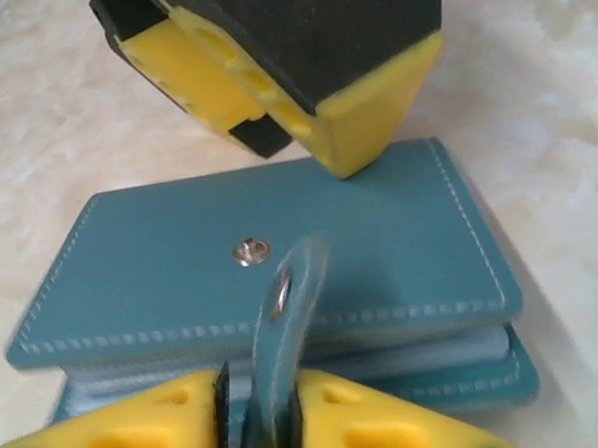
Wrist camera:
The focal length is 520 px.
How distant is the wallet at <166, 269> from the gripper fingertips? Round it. Approx. 4 cm.
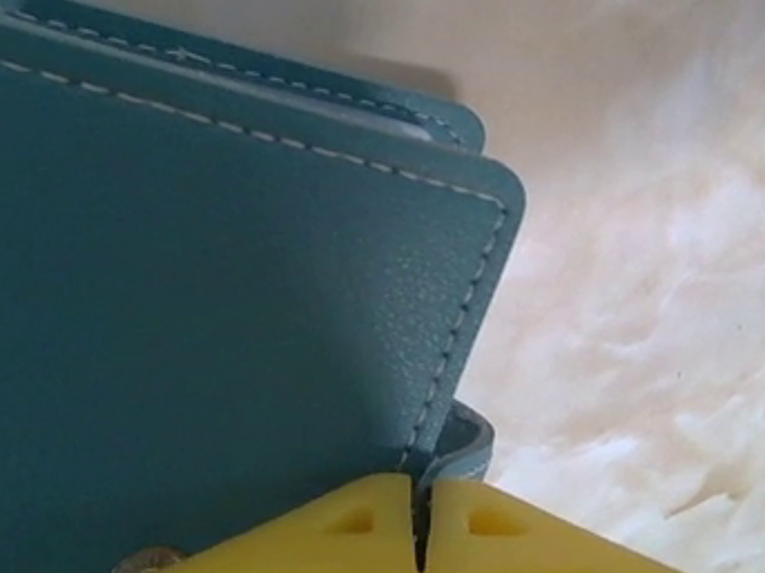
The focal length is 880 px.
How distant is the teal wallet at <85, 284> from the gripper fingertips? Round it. Approx. 4 cm.
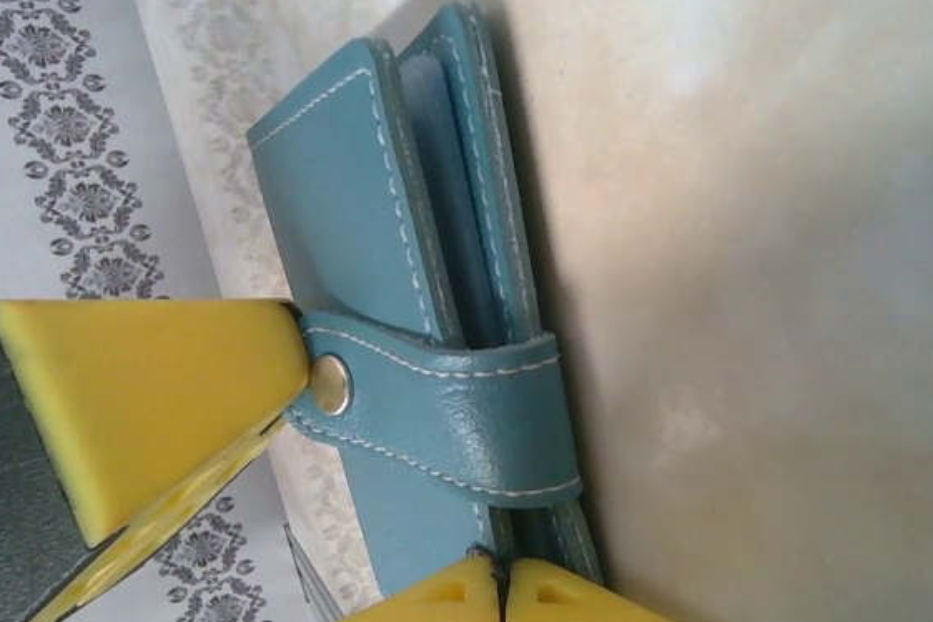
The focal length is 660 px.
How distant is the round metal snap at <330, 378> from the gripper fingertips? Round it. Approx. 4 cm.
